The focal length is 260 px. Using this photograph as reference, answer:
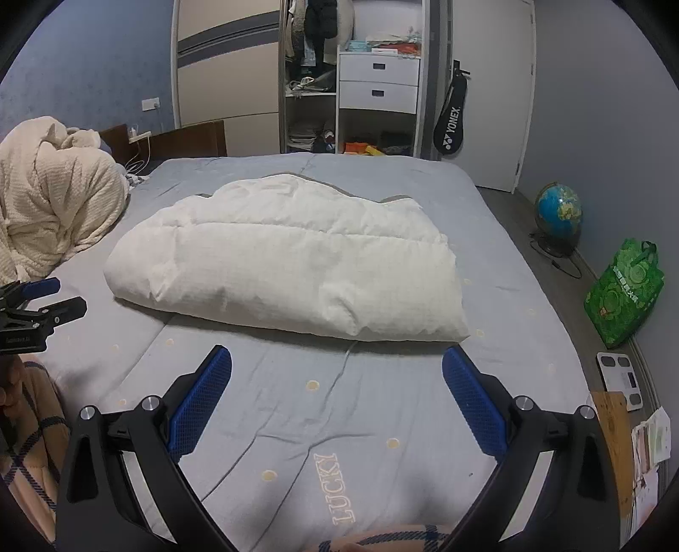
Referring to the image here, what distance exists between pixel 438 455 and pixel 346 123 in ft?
6.234

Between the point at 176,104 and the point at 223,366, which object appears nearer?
the point at 223,366

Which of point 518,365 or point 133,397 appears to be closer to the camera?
point 133,397

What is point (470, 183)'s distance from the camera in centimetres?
84.0

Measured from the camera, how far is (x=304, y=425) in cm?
21.2

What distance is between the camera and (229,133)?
5.011 ft

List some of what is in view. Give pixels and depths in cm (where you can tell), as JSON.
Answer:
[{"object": "scale", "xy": [619, 377]}, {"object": "globe", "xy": [557, 212], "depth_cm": 94.2}, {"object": "green bag", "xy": [622, 293]}]

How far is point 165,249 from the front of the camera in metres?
0.306

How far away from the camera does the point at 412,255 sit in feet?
0.981

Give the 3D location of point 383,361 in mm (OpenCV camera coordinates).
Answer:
(49, 96, 273)

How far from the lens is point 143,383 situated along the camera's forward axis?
8.29 inches

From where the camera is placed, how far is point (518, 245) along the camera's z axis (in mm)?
1201

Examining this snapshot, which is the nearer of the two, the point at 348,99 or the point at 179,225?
the point at 179,225

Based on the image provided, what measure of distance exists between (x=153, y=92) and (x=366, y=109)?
5.048 ft

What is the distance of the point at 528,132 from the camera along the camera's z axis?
149.4 cm

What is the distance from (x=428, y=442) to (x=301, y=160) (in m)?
1.037

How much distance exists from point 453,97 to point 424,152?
52.0cm

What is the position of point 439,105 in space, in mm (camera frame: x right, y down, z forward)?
(745, -1255, 1548)
